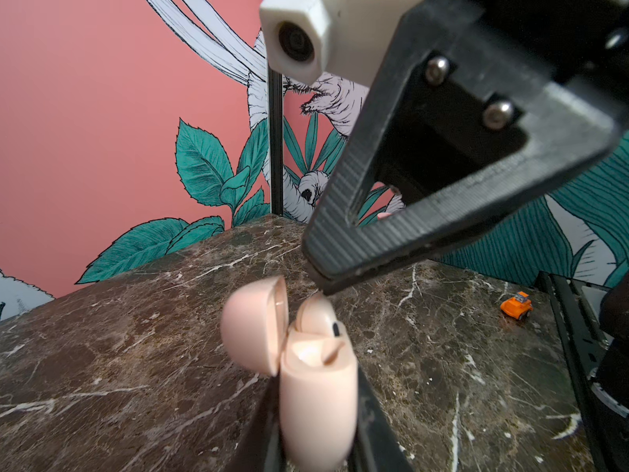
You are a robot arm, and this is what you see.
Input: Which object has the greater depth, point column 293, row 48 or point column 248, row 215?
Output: Point column 248, row 215.
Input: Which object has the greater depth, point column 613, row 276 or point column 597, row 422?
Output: Point column 613, row 276.
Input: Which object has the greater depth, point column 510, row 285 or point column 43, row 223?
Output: Point column 510, row 285.
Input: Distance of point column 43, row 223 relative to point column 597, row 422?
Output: Approximately 80.1 cm.
